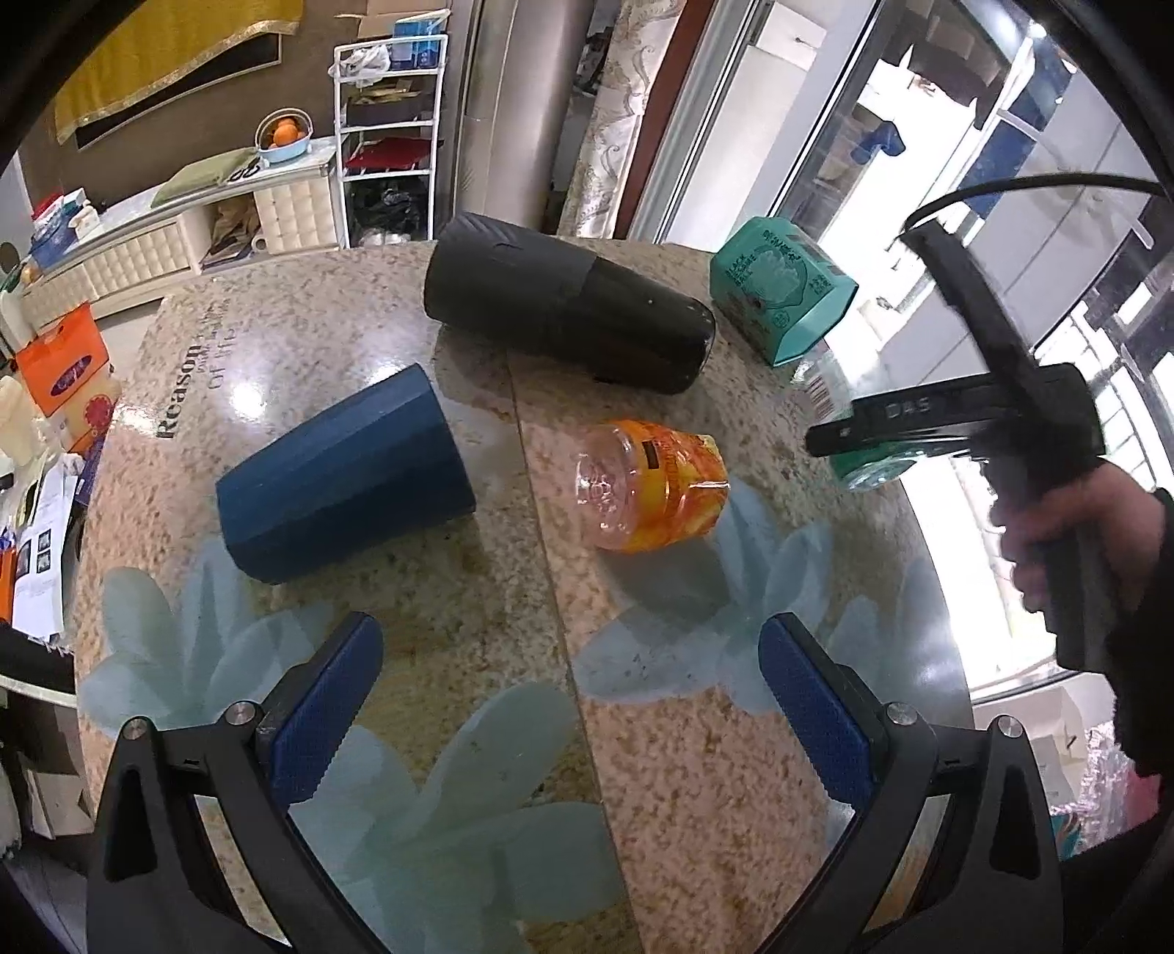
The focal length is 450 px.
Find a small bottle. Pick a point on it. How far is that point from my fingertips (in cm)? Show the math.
Where the fingertips would meet: pixel (577, 606), depth ~ 13.1 cm
Small bottle: pixel (653, 484), depth ~ 18.9 cm
Ahead = object depth - fingertip depth = 18.9 - 13.1 = 5.8 cm
Right of the fingertips ~ 3.2 cm
Down from the fingertips ~ -3.7 cm
Distance = sqrt(ahead**2 + right**2 + down**2) = sqrt(5.8**2 + 3.2**2 + (-3.7)**2) = 7.6 cm
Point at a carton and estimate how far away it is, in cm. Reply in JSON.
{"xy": [781, 290], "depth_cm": 28.4}
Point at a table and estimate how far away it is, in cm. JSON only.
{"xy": [660, 734], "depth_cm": 19.9}
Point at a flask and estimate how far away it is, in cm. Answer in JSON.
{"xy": [566, 300], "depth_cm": 23.4}
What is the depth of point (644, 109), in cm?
95.8
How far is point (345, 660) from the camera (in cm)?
8.8
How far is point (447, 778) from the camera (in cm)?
16.9
